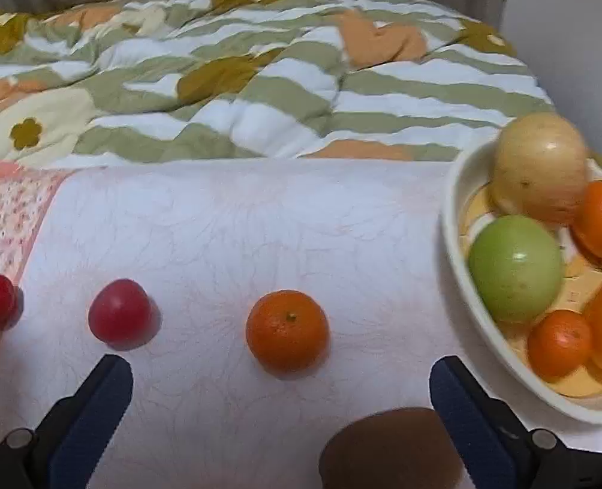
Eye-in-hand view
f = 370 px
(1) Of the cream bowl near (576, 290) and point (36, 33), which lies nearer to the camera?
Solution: The cream bowl near (576, 290) is closer.
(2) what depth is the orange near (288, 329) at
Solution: It's roughly 15.0 cm from the lens.
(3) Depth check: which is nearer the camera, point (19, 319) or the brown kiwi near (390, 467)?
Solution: The brown kiwi near (390, 467) is the nearer one.
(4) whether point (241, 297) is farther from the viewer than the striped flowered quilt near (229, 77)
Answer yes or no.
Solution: no
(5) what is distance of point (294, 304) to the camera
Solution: Looks like 15.7 cm.
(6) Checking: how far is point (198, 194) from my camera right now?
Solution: It's roughly 22.7 cm from the lens.
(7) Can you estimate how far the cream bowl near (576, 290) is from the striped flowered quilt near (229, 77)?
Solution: It's about 57.5 cm.
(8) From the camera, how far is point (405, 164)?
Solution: That's 27.1 cm.
